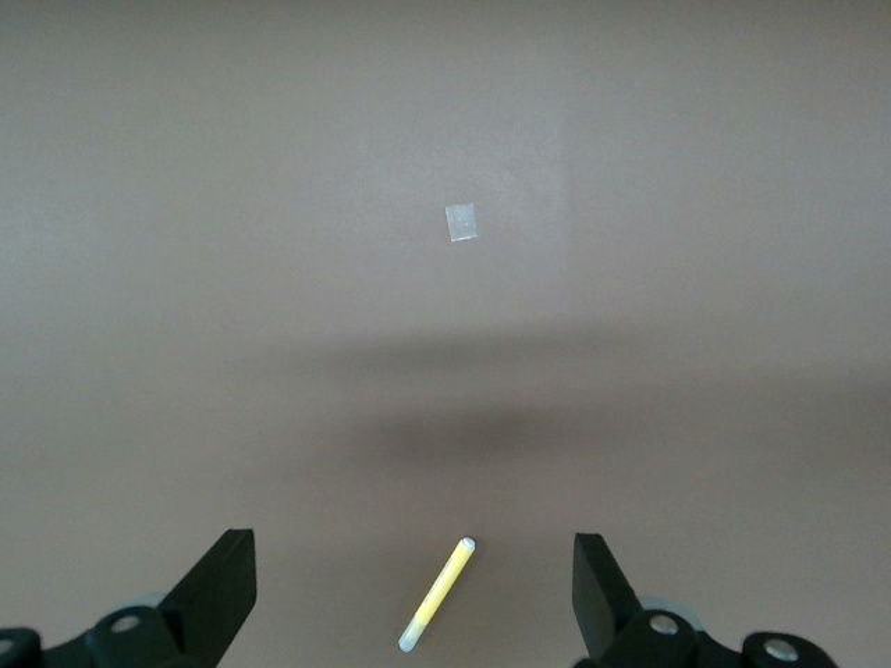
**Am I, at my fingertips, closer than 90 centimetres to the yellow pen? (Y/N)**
Y.

